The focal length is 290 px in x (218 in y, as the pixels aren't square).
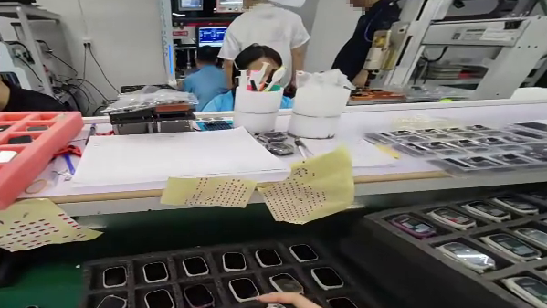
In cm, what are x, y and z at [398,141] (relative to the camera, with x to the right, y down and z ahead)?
(20.9, -2.4, 60.8)

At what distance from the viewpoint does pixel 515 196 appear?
1.960 feet

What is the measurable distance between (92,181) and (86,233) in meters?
0.119

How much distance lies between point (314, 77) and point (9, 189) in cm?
52.8

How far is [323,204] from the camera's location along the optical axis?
0.470 meters

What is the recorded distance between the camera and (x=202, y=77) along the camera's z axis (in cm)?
243.9

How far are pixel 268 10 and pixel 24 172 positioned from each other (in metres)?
1.987

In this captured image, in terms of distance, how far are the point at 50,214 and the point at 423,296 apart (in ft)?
1.662

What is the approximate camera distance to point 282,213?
1.484ft

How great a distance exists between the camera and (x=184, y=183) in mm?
347

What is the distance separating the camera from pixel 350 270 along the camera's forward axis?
0.497m

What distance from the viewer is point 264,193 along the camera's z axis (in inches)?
16.22

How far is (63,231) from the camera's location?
0.333 metres

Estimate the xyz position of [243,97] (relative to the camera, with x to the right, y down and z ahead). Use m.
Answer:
(-0.061, -0.146, 0.604)

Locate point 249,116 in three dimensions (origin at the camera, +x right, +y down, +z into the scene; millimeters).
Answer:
(-50, -98, 615)

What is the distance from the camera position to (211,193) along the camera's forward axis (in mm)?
376

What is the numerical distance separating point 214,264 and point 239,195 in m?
0.195
